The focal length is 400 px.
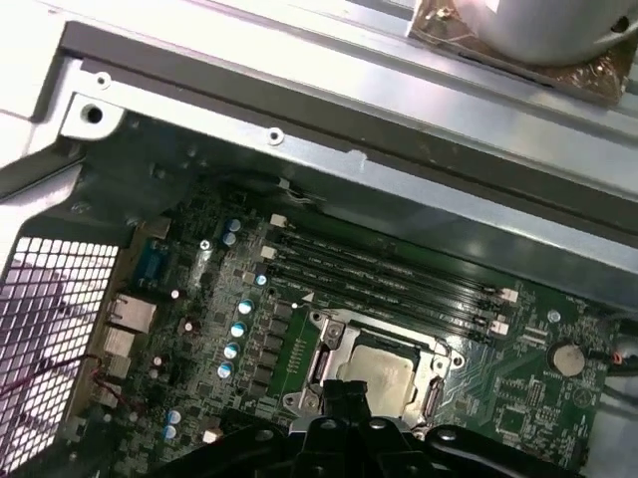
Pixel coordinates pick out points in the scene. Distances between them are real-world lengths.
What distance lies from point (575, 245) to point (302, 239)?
16.6 cm

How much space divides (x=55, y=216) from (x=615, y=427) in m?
0.35

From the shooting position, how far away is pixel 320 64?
28.5 cm

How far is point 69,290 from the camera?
18.2 centimetres

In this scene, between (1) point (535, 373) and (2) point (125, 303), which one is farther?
(1) point (535, 373)

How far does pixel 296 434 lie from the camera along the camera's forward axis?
11.3 cm

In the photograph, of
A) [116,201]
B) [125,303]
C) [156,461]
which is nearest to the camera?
[116,201]

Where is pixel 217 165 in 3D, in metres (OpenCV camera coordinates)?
(-0.050, -0.040, 0.201)

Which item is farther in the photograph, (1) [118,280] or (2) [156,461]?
(2) [156,461]

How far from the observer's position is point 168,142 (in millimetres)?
163

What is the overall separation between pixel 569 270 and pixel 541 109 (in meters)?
0.16

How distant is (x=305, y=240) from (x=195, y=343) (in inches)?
3.75

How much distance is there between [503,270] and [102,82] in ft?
0.77

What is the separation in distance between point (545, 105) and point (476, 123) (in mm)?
54

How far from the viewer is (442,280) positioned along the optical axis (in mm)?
253

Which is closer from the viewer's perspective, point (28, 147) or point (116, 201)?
point (28, 147)

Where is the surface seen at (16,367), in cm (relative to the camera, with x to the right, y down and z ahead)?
(-12.5, 5.2, 16.3)

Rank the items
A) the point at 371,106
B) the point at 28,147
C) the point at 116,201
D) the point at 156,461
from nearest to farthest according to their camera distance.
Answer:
the point at 28,147 → the point at 116,201 → the point at 156,461 → the point at 371,106

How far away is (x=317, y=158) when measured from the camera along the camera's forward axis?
107 millimetres

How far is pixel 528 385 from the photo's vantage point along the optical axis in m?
0.25

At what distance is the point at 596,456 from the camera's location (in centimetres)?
26.4

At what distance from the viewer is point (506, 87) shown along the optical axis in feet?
0.94

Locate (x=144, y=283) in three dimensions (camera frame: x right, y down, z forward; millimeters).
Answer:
(-107, 25, 244)
